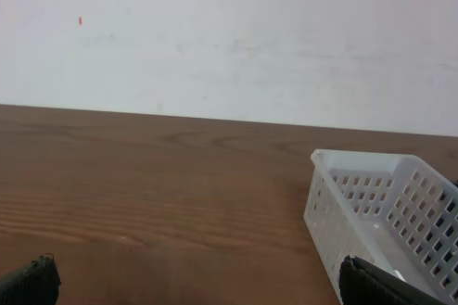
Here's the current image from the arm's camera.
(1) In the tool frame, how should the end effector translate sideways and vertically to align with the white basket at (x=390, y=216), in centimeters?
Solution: Right 23.6cm / down 14.1cm.
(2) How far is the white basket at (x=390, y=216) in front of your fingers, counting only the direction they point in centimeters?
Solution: 22.9cm.
